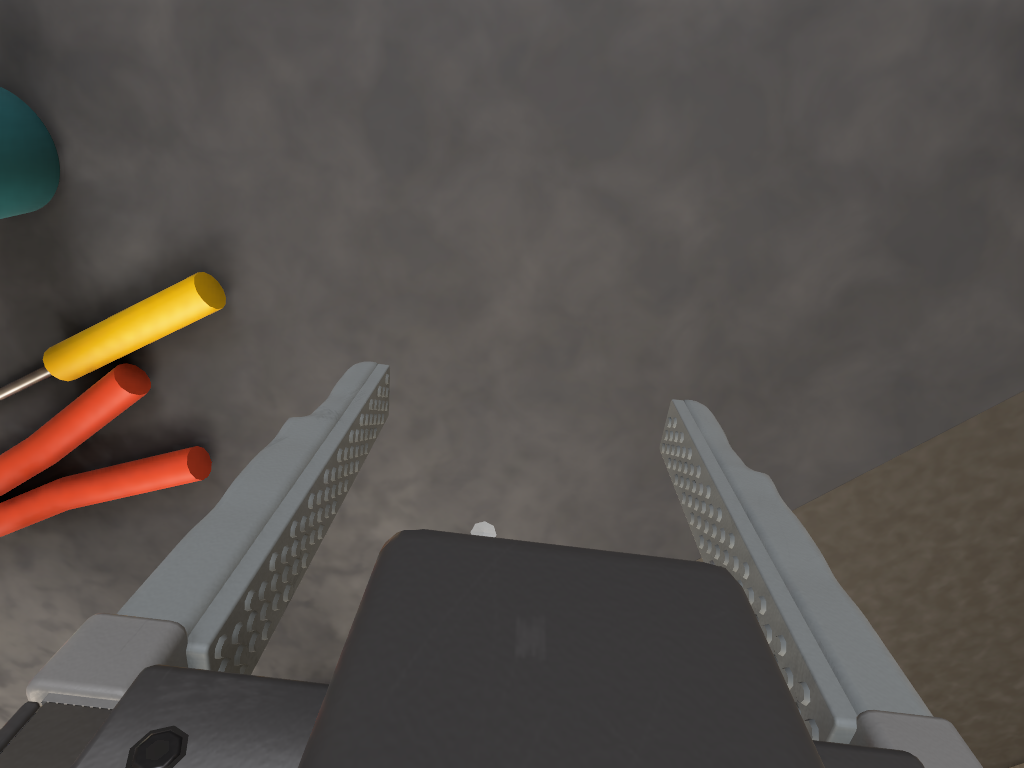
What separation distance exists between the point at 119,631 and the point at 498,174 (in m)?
0.264

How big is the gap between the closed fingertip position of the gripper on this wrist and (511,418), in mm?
184

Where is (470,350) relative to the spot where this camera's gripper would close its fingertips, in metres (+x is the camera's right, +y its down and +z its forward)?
(-0.029, -0.026, 0.166)

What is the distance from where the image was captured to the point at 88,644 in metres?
0.068

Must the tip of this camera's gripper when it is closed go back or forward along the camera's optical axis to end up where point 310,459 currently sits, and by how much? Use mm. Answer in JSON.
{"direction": "back", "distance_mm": 54}

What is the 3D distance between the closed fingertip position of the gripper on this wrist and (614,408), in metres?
0.187

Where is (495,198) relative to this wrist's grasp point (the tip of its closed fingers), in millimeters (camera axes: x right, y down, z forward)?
(-13, -103, 128)

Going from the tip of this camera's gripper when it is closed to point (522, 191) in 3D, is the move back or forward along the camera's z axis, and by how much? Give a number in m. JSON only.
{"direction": "forward", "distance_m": 0.126}

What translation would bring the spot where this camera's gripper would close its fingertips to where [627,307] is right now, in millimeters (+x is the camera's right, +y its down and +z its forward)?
(60, -49, 150)

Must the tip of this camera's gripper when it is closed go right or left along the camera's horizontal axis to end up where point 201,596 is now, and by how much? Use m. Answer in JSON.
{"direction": "left", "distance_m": 0.048}

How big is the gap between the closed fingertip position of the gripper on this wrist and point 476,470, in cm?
20.9

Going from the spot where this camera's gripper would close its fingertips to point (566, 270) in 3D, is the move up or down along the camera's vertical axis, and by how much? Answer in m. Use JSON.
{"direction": "up", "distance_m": 0.068}

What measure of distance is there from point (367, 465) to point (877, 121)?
33.7 cm

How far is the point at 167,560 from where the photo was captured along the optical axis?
8.6 centimetres

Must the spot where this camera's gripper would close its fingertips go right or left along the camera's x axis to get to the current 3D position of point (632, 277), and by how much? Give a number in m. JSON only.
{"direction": "right", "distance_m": 0.061}

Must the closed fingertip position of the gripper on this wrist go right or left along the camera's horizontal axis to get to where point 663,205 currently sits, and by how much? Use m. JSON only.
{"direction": "right", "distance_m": 0.073}

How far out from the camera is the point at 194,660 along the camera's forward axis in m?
0.074

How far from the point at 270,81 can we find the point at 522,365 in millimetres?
193

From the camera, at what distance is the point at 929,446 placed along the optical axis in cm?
126.8

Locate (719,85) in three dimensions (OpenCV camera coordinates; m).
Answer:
(0.098, -0.141, 0.270)
